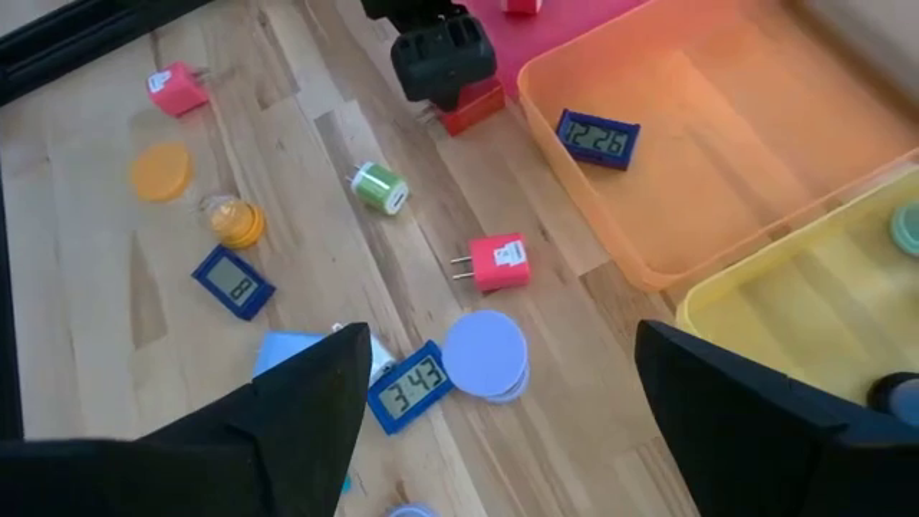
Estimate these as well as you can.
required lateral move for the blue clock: right
